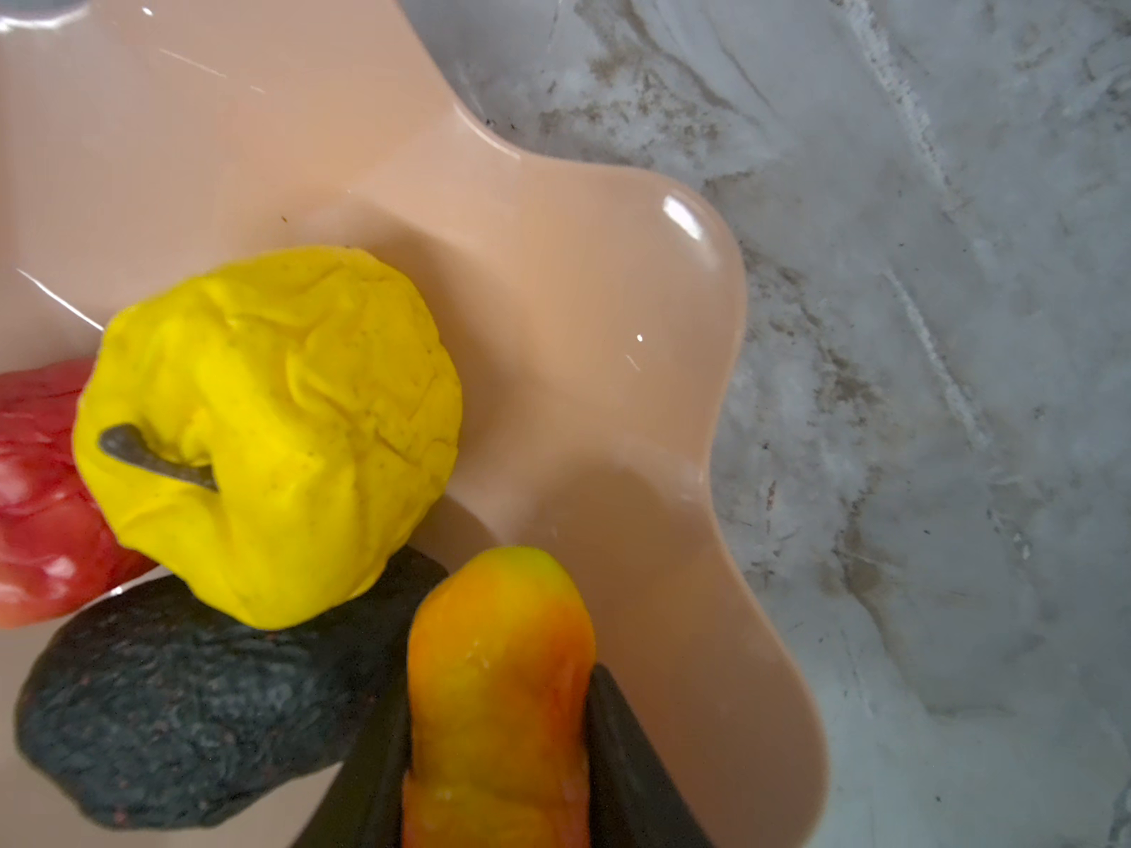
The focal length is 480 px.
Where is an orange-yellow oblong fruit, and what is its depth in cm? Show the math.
Position in the image: (504, 637)
Endpoints: (409, 695), (585, 701)
Apparent size = √((585 − 409)² + (701 − 695)²) = 176 px
Actual size ≈ 2.9 cm
Depth = focal length × actual size ÷ apparent size = 480 × 2.9 ÷ 176 = 7.9 cm
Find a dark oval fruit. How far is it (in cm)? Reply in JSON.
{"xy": [174, 708], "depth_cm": 9.2}
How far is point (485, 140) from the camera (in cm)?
10.0
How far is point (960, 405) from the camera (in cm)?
16.8
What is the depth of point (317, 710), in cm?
9.7
